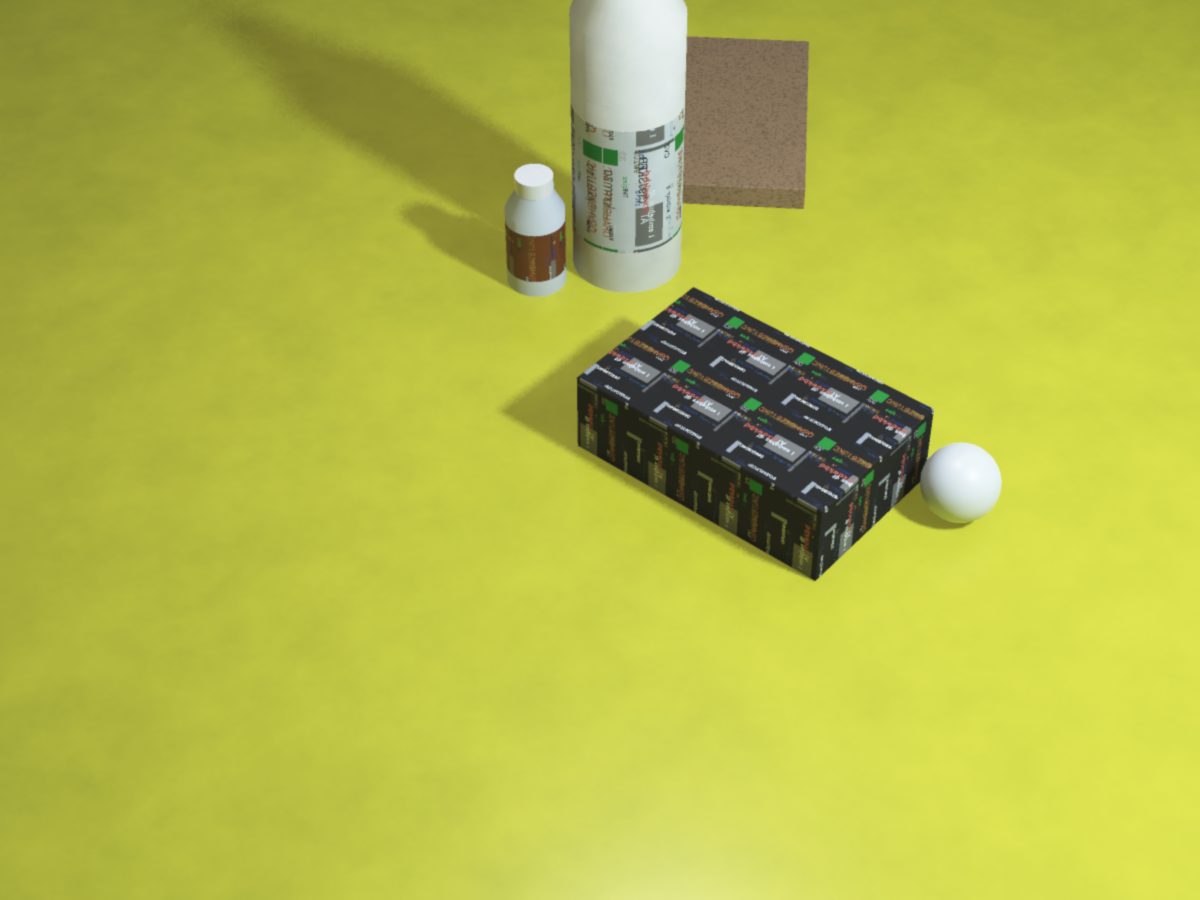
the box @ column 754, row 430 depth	1.52 m
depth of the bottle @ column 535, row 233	1.69 m
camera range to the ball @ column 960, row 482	1.51 m
